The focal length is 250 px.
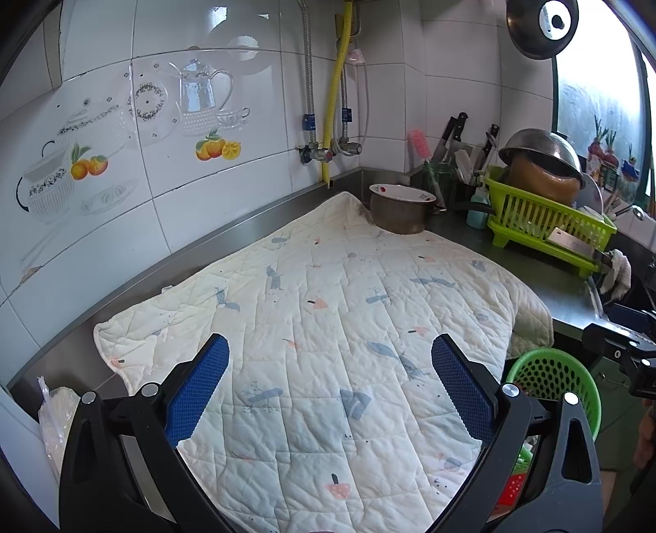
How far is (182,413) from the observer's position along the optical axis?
6.4 cm

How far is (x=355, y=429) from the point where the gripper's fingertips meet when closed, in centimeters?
20.0

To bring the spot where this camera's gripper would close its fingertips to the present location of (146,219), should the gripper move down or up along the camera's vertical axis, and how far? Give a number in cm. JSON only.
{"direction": "up", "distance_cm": 10.9}

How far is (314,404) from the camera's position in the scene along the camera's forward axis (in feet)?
0.92

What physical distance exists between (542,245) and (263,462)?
725mm

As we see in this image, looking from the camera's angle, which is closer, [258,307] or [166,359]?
[166,359]

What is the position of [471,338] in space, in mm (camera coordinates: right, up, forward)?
(220, -115, 339)

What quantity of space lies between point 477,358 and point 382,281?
9.17 inches

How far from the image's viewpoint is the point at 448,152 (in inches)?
31.08

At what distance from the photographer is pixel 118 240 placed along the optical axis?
0.29 metres

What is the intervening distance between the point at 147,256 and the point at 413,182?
71.8cm

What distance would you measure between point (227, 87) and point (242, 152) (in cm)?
14.1

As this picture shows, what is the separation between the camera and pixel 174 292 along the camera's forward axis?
0.36m

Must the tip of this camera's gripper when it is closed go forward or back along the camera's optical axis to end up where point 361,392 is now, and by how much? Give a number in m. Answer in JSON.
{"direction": "forward", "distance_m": 0.163}

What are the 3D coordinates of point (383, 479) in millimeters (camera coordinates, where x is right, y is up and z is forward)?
(57, -229, 193)

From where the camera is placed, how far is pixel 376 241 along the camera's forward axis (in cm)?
60.7

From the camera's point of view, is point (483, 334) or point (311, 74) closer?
point (483, 334)

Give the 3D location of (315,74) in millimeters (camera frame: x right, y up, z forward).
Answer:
(-38, 475, 500)

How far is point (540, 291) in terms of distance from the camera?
1.389 ft

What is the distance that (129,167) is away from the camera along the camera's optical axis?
10.74 inches

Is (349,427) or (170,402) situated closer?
(170,402)

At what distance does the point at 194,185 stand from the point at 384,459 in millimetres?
496

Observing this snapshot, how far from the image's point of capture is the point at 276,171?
53.3cm

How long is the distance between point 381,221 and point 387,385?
448 mm

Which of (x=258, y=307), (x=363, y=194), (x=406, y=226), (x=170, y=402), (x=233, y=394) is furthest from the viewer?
(x=363, y=194)

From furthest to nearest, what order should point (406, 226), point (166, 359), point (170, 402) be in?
point (406, 226)
point (166, 359)
point (170, 402)

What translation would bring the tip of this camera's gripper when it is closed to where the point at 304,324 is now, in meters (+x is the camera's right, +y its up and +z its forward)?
(-0.041, -0.060, 0.268)
